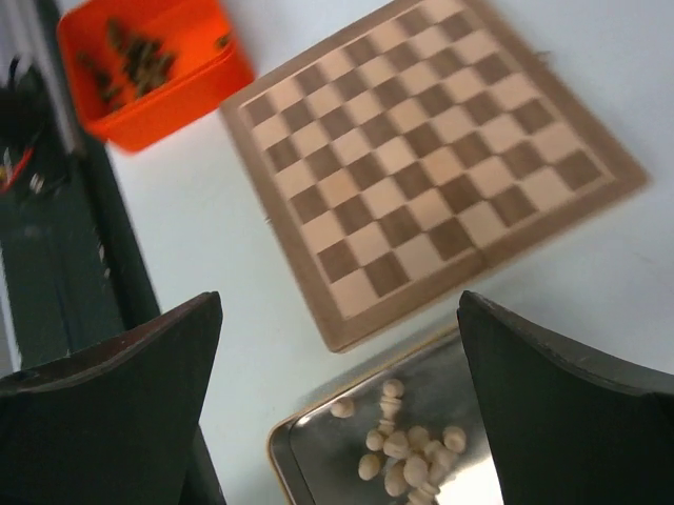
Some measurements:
The surface at (618, 337) is how far from the camera?
[1] 1486 millimeters [2] 309 millimeters [3] 678 millimeters
2

Under 220 millimeters from the camera, the surface at (618, 158)?
[1] Yes [2] No
2

depth from camera for the surface at (295, 285)
[1] 380 millimeters [2] 1198 millimeters [3] 2127 millimeters [4] 675 millimeters
1

